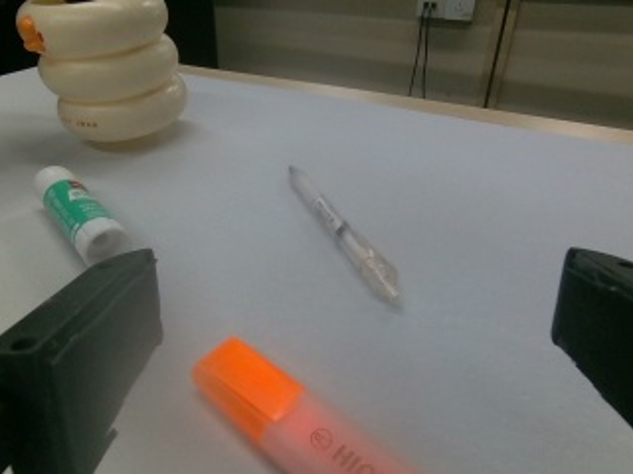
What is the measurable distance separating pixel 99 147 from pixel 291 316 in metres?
0.26

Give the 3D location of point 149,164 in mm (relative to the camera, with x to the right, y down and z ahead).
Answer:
(-128, -55, 328)

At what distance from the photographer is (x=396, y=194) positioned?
28.7 cm

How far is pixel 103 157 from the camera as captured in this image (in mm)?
340

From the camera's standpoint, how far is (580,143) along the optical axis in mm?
346

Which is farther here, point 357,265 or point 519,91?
point 519,91

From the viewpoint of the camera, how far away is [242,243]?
24.5cm

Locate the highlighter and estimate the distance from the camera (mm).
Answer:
(285, 415), 142 mm

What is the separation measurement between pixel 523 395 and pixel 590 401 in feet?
0.08

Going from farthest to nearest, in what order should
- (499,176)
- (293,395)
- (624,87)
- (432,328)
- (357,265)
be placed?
(624,87), (499,176), (357,265), (432,328), (293,395)

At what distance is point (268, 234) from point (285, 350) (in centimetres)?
8.7

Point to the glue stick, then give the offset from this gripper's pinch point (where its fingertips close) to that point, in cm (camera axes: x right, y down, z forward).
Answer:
(80, 214), offset (-13.4, -1.8, 11.4)

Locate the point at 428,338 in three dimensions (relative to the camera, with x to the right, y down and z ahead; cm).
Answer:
(4.9, 4.5, 18.8)

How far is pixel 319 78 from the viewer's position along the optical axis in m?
1.62

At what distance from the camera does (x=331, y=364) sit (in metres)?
0.18

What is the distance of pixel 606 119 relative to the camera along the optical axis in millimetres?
1312

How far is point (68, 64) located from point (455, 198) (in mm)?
283

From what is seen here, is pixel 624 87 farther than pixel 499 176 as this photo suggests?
Yes

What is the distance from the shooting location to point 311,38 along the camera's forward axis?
1556 millimetres
